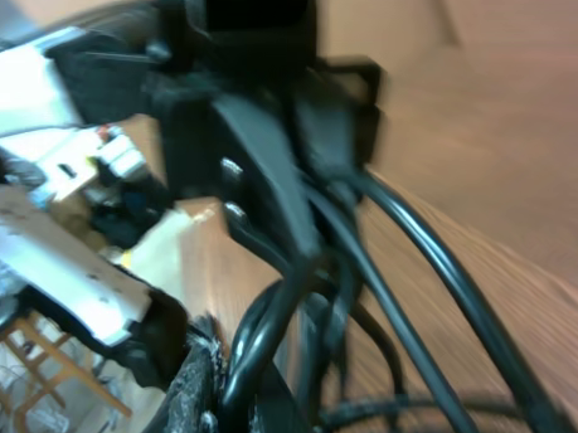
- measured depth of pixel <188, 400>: 2.6 inches
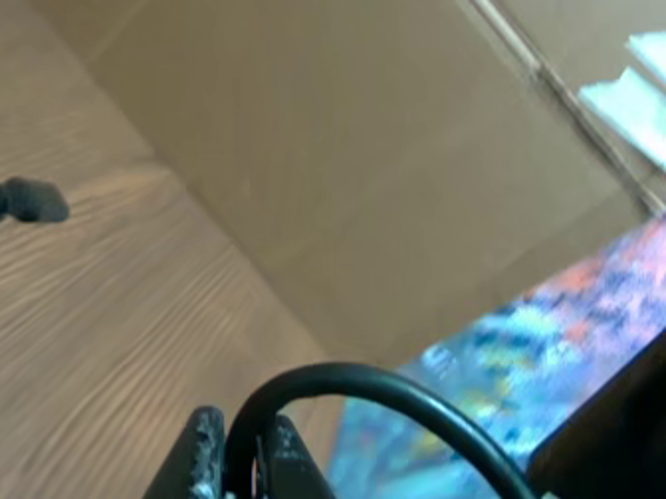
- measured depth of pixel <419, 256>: 33.8 inches
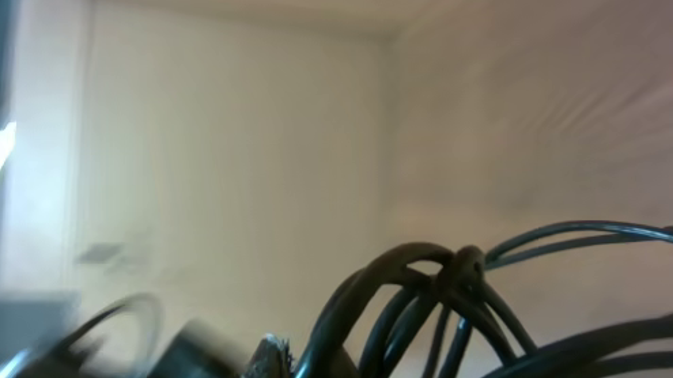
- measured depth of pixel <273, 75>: 39.0 inches
